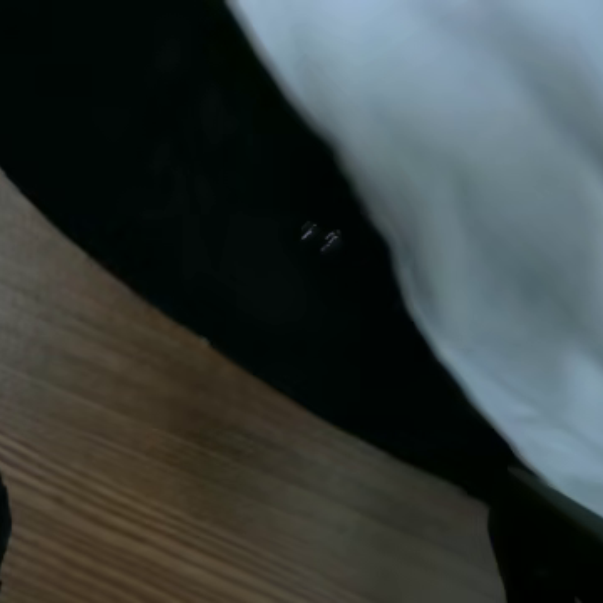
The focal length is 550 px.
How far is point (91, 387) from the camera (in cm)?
18.8
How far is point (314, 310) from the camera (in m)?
0.180
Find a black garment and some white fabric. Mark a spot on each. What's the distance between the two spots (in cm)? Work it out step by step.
Black garment: pixel (131, 118), depth ≈ 15.3 cm
White fabric: pixel (556, 131), depth ≈ 15.9 cm
Offset across the image ≈ 12.3 cm
Depth offset = 15.9 - 15.3 = 0.6 cm
Straight-line distance = sqrt(offset across the image^2 + depth offset^2) = sqrt(12.3^2 + 0.6^2) = 12.3 cm
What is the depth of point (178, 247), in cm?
16.9
